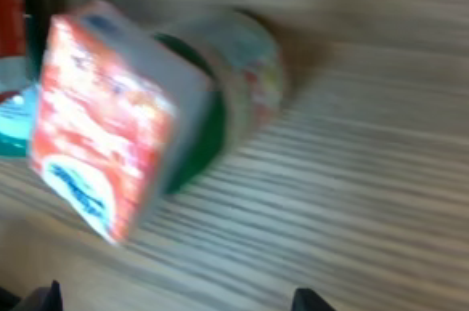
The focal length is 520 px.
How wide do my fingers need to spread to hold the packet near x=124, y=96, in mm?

I'd say 57 mm.

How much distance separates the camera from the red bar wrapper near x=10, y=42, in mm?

I'd estimate 318 mm.

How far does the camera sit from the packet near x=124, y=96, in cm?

16.2 cm or so.

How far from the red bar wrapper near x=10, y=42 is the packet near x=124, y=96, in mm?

About 182 mm, straight-line.

